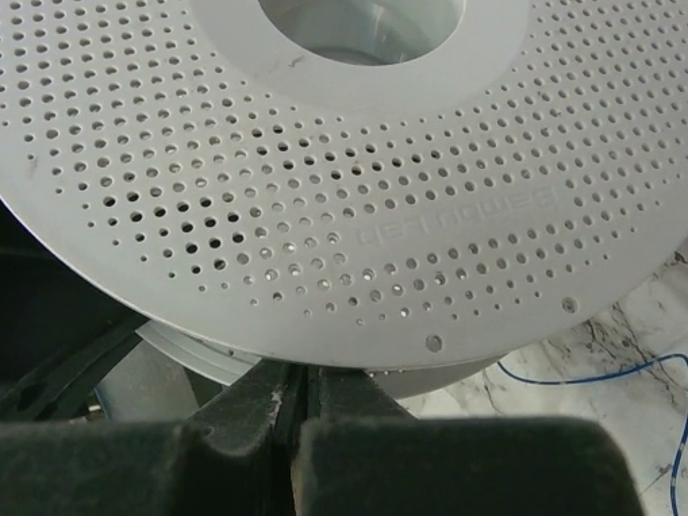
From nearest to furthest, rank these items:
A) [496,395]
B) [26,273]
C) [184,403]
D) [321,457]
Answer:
1. [321,457]
2. [26,273]
3. [496,395]
4. [184,403]

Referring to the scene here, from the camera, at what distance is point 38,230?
0.321ft

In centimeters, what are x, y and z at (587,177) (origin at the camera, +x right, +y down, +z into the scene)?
(5.5, -1.8, 12.0)

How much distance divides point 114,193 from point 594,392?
23.5cm

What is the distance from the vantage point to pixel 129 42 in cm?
11.3

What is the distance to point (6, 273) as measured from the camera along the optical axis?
14.7 cm

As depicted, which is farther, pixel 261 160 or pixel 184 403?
pixel 184 403

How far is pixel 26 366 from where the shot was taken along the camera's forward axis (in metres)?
0.140

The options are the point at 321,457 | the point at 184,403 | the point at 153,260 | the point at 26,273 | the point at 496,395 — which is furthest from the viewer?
the point at 184,403

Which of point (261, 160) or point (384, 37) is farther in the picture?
point (384, 37)

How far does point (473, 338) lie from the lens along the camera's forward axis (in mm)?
106

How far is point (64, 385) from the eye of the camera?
0.144 meters

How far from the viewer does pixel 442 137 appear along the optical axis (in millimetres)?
120

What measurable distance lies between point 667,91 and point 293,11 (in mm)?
104

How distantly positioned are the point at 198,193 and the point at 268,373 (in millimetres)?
37

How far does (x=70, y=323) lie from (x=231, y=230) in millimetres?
74

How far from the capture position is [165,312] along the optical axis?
0.314 feet

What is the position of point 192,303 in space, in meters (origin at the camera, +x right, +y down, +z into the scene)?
(-0.028, 0.008, 0.097)

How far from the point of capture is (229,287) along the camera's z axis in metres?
0.098

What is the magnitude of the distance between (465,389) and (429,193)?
0.713ft

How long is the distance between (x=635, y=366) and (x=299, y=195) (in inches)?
7.91

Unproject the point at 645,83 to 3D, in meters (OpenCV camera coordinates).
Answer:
(0.075, -0.043, 0.131)

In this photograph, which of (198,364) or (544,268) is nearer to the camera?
(544,268)
